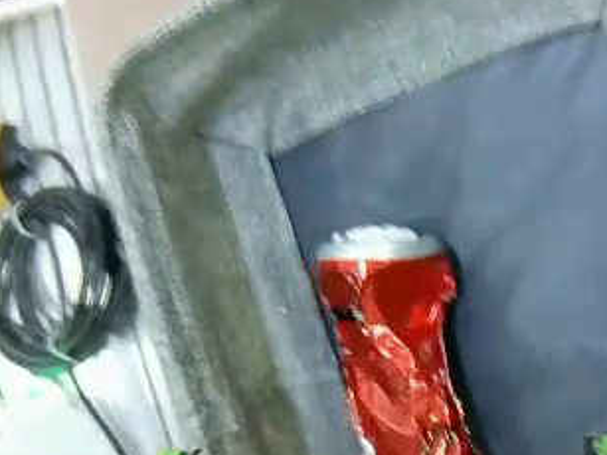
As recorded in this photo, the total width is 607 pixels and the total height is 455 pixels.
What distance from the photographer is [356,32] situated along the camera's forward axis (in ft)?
0.98

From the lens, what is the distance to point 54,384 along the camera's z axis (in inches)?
21.78

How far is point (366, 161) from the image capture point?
0.31 metres

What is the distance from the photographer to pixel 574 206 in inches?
10.72

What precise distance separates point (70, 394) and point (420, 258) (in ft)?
1.25

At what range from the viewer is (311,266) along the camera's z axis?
0.32 m

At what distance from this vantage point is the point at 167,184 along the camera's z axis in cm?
30.3

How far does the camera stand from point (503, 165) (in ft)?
0.94

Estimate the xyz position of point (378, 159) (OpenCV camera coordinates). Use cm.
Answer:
(3.2, -3.0, 30.9)

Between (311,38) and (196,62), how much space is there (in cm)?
5.2

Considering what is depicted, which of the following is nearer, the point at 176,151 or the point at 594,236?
the point at 594,236

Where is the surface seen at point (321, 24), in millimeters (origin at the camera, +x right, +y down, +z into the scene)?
(6, -86, 294)

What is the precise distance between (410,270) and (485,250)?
0.04 m

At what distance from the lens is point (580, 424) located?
27.2 cm

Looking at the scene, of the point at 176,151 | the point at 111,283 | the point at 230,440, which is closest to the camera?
the point at 230,440

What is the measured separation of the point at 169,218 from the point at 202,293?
0.112ft

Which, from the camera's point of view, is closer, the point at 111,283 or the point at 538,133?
the point at 538,133

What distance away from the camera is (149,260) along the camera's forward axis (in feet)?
0.90

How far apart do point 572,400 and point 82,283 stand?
39.8 cm

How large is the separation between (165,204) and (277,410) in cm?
10.5

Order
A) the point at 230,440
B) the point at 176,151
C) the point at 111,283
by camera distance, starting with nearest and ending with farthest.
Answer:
the point at 230,440 → the point at 176,151 → the point at 111,283

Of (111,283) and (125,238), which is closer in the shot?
(125,238)

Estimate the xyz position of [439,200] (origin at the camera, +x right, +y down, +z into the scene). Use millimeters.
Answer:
(57, -11, 298)
